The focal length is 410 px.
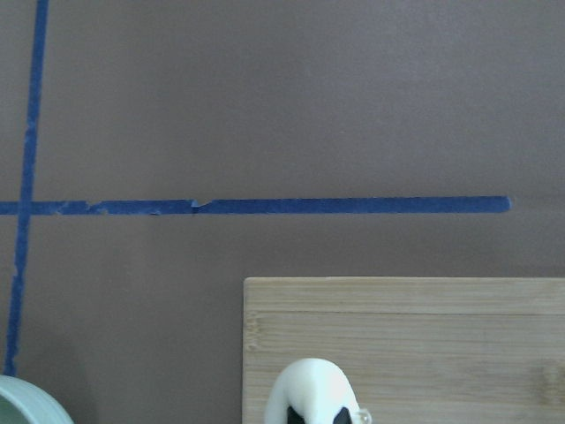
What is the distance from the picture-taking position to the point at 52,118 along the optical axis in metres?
0.301

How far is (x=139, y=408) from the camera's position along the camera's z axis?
0.263 metres

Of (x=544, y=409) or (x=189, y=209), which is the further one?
(x=189, y=209)

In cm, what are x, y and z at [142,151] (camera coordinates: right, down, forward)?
(-9.9, -4.2, 28.7)

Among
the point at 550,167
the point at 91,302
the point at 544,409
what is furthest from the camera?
the point at 91,302

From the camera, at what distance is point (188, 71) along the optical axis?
29.1cm

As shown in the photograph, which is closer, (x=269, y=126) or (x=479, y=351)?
(x=479, y=351)

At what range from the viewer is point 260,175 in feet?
0.896

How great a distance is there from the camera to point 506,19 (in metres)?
0.264

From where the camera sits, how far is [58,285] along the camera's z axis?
0.282 meters

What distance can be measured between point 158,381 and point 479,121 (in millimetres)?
264

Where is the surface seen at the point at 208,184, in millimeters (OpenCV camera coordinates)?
(-51, -18, 277)

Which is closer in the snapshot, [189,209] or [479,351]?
[479,351]

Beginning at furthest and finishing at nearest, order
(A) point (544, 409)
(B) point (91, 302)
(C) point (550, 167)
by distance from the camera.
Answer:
(B) point (91, 302)
(C) point (550, 167)
(A) point (544, 409)

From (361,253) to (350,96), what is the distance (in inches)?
4.11

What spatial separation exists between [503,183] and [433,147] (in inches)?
1.85

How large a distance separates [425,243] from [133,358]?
7.96 inches

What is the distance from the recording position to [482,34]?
26.5 cm

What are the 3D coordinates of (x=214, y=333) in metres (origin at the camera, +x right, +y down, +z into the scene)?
(-0.044, 0.079, 0.262)

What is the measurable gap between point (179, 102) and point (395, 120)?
0.488ft

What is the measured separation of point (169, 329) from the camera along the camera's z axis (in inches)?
10.52

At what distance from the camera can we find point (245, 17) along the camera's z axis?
291mm

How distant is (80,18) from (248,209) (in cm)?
20.0
